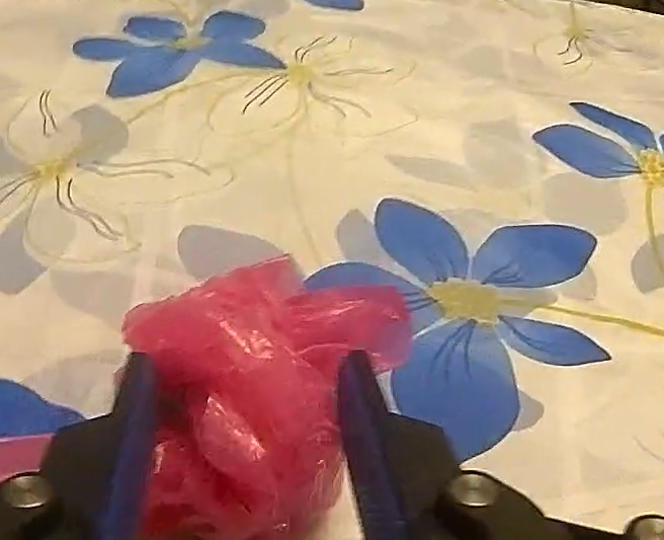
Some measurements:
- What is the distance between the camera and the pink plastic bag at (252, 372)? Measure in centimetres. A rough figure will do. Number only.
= 11
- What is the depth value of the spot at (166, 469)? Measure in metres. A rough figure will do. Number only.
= 0.11
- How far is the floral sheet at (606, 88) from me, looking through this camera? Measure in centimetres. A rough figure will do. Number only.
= 30
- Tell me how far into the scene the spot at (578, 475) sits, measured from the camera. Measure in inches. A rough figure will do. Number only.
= 6
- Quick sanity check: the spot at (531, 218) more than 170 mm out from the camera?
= yes
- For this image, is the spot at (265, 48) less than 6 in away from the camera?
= no
